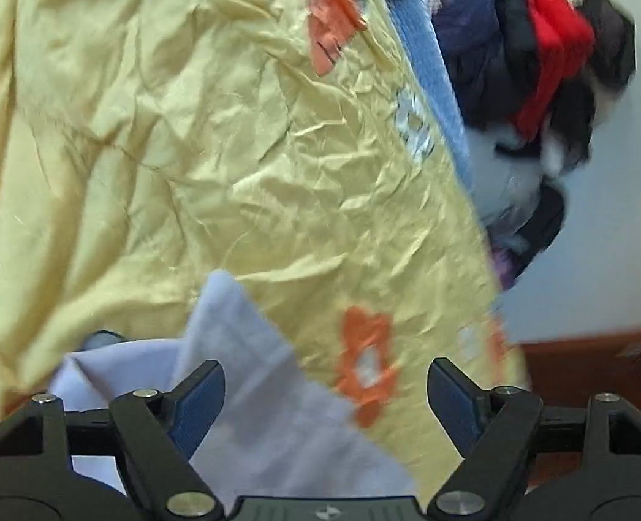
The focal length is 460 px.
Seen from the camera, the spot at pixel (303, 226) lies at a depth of 12.0 inches.
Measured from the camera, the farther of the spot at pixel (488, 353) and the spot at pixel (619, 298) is the spot at pixel (619, 298).
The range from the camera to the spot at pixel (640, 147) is 63.7 inches.
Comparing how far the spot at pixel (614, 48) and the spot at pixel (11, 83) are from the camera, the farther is the spot at pixel (614, 48).
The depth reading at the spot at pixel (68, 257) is 6.5 inches.
